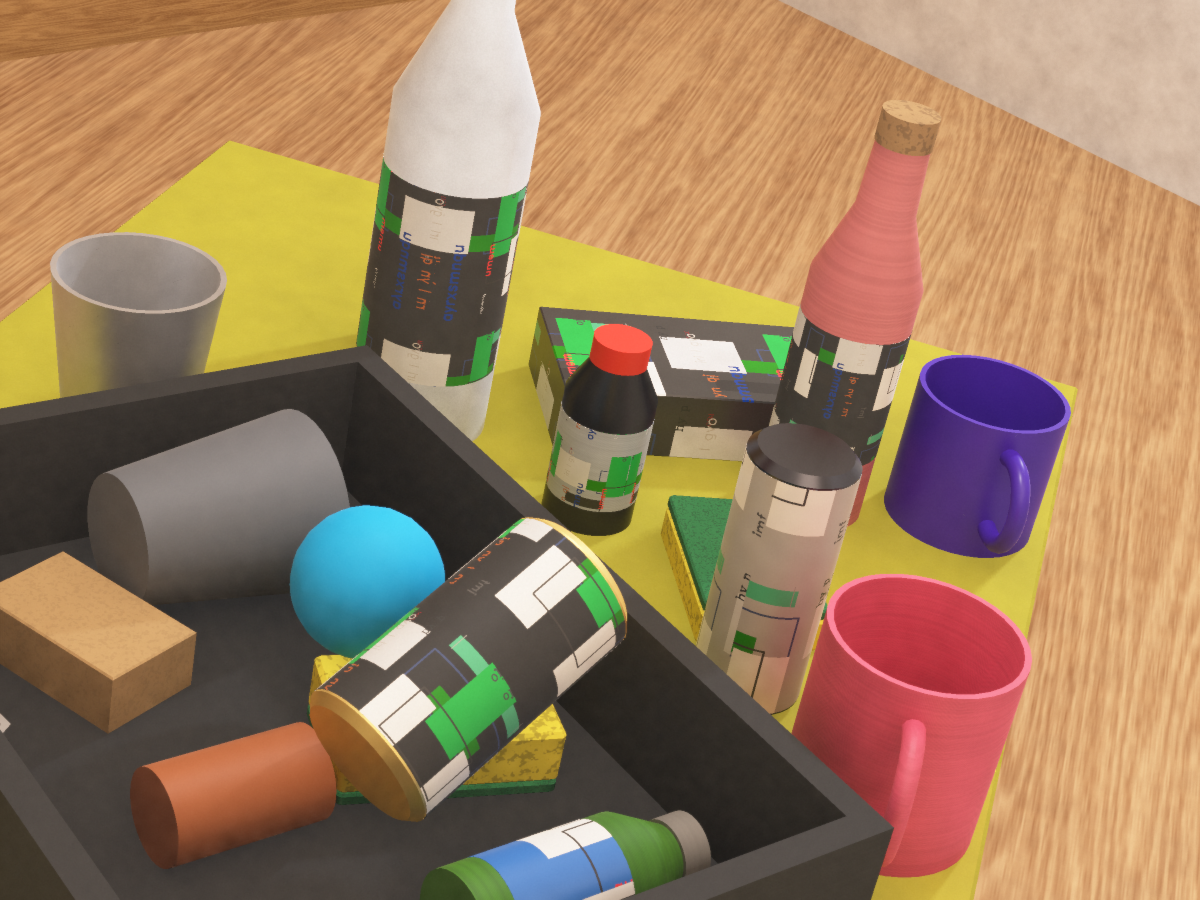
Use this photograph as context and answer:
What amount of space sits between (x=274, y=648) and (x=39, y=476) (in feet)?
0.446

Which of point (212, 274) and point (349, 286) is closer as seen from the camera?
point (212, 274)

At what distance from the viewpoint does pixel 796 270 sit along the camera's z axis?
3.396 meters

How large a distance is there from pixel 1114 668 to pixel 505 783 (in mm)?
1778

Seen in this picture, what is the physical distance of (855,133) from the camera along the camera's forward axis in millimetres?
3937

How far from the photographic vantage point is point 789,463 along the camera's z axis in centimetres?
97.9

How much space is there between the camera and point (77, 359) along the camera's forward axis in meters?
1.074

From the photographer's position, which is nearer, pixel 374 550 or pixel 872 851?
pixel 872 851

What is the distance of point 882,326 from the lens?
3.723ft

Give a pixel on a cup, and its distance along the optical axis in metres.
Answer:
(216, 512), 0.979 metres

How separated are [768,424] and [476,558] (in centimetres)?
36.5

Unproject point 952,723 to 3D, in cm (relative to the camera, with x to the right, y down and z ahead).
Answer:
(14.6, 11.3, 91.8)

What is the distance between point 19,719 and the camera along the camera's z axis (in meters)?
0.939

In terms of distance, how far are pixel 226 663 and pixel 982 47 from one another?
341.2 cm

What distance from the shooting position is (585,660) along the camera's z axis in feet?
2.938

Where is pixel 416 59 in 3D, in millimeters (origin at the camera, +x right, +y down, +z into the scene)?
(-92, -195, 1112)

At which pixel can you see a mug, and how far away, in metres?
[908,727], 0.911 metres

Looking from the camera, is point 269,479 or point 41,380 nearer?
point 269,479

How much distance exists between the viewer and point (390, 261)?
114.6 centimetres
